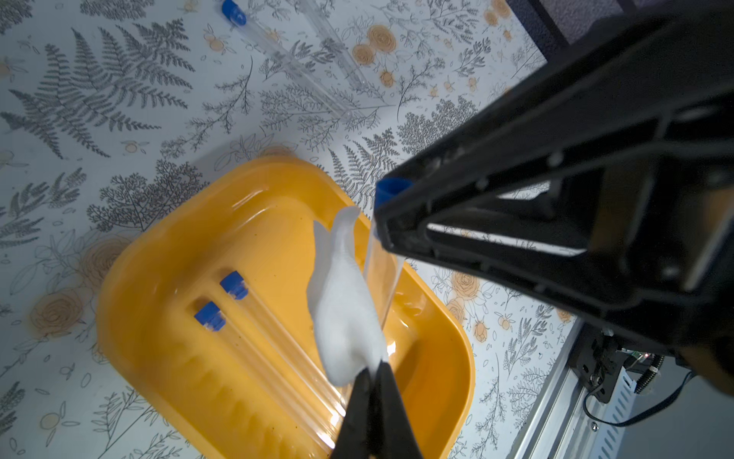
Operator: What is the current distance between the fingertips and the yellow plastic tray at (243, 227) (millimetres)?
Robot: 180
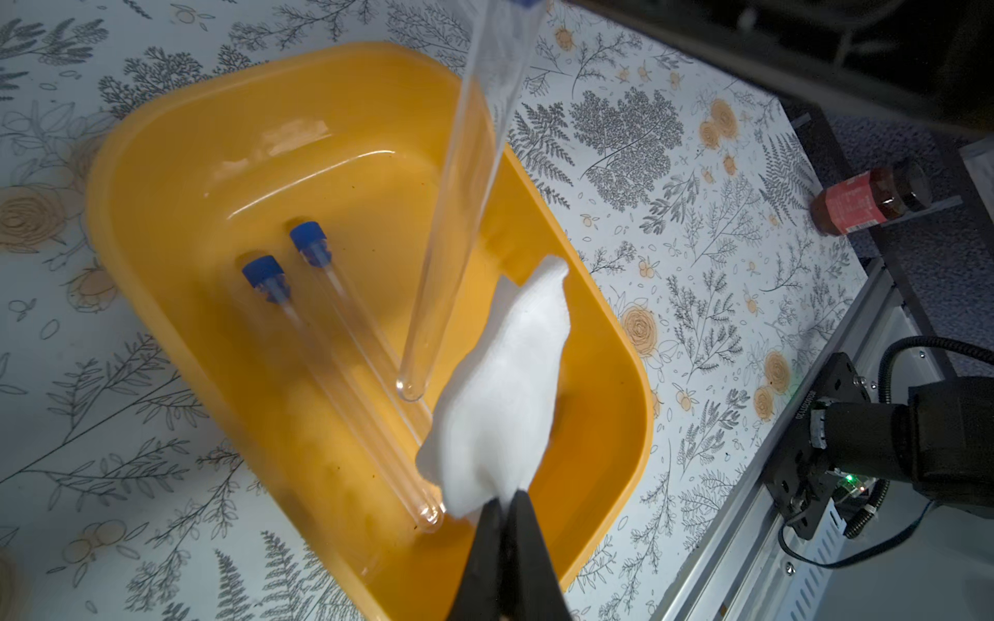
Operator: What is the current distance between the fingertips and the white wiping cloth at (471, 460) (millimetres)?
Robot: 17
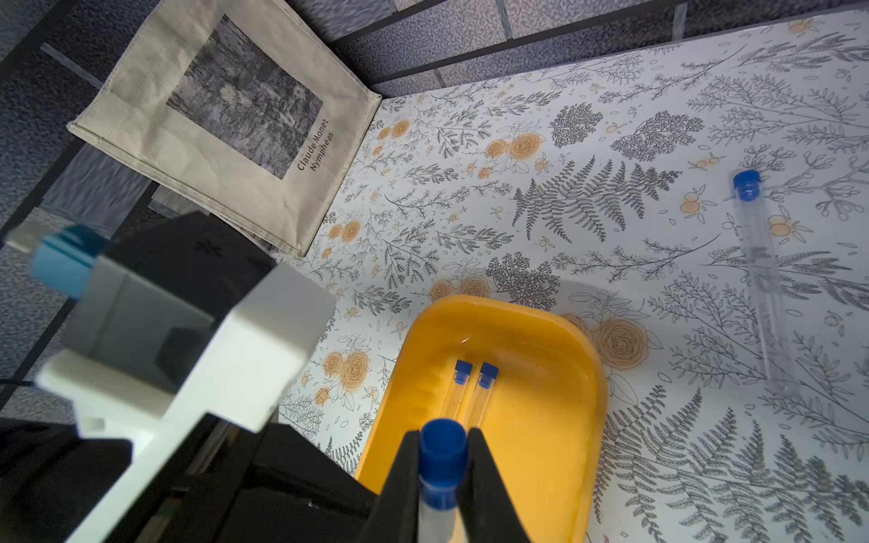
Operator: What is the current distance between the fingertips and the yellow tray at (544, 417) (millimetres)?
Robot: 189
